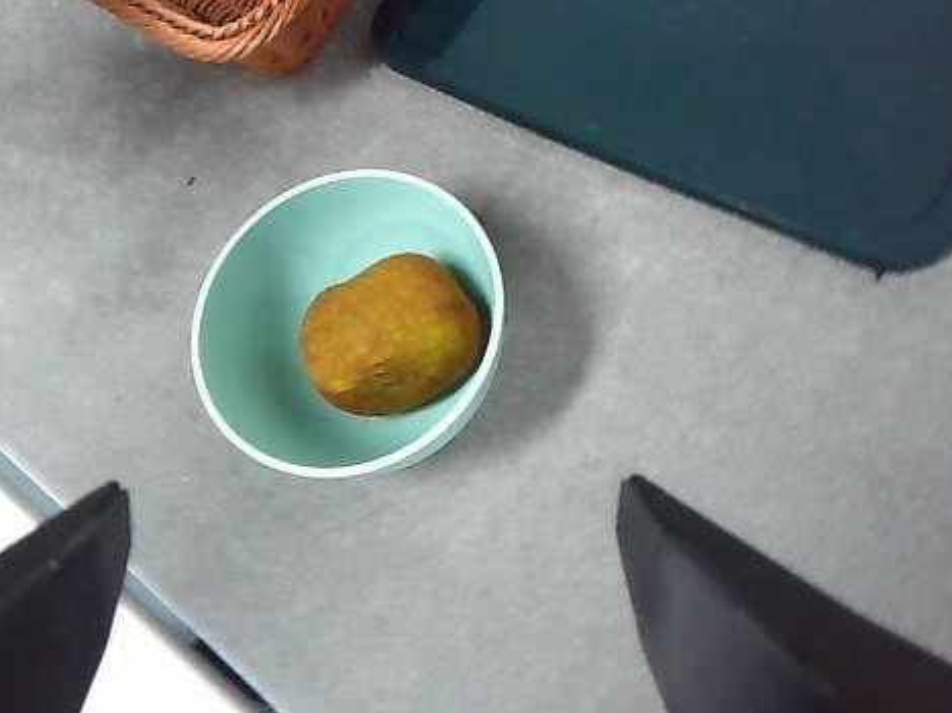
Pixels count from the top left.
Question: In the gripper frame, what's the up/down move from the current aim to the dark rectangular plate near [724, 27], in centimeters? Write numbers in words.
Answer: three centimetres up

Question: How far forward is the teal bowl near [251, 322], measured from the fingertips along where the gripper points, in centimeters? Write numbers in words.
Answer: twenty-four centimetres

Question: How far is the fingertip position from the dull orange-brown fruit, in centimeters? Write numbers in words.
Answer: twenty-one centimetres

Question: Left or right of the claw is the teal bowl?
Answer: left

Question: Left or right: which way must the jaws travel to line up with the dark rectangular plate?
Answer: right

